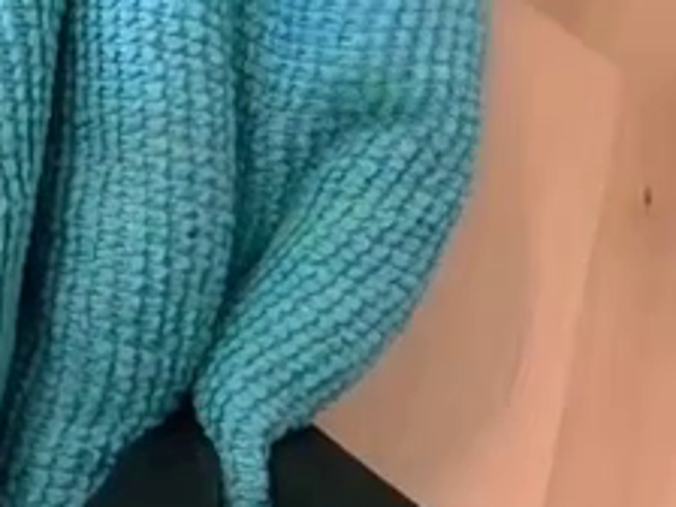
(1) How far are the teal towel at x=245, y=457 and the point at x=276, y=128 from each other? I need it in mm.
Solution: roughly 36 millimeters
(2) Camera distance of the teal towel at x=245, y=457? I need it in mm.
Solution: roughly 92 millimeters
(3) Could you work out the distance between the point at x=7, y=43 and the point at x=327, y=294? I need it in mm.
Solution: roughly 41 millimeters
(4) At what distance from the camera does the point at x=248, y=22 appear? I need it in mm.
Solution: roughly 108 millimeters
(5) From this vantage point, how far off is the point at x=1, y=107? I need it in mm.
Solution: roughly 91 millimeters
